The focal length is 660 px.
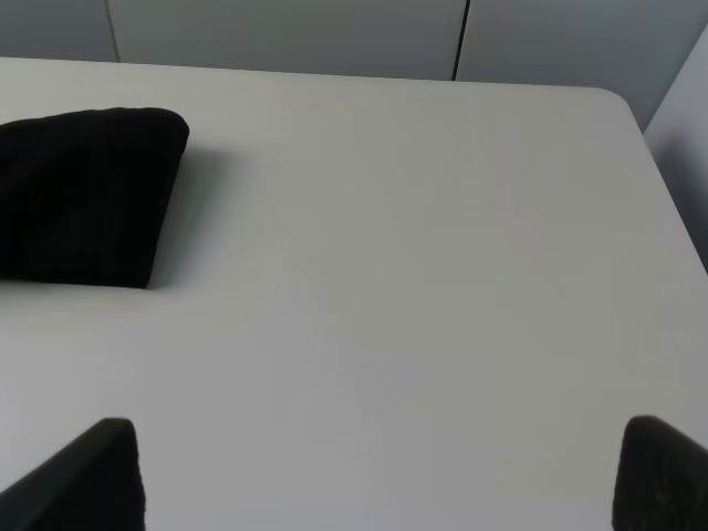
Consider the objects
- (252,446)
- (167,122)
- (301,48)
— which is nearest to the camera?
(252,446)

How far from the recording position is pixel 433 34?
711mm

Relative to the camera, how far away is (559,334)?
0.439 metres

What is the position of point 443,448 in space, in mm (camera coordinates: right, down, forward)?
(52, 102, 381)

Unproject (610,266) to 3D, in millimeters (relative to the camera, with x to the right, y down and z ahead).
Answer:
(186, -3, 482)

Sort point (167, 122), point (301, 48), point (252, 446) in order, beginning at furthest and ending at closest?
point (301, 48) > point (167, 122) > point (252, 446)

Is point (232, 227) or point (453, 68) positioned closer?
point (232, 227)

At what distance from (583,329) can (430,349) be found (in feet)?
0.344

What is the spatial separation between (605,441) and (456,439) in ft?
0.287

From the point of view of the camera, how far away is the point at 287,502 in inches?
14.01

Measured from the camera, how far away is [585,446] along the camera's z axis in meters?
0.388

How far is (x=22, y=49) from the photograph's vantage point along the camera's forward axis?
2.330 ft

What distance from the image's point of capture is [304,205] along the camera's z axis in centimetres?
50.4

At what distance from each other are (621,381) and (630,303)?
6.6cm

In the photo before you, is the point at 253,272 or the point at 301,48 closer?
the point at 253,272

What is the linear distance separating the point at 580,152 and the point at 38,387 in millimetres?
445

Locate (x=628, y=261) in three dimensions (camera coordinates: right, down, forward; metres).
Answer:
(0.200, -0.006, 0.486)

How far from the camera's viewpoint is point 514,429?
39.2 cm

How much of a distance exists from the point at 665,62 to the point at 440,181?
0.376m

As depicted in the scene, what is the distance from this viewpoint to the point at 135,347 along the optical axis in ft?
1.360

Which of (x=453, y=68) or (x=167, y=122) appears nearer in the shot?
(x=167, y=122)

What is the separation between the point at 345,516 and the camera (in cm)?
35.3

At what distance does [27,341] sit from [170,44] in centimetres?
41.3
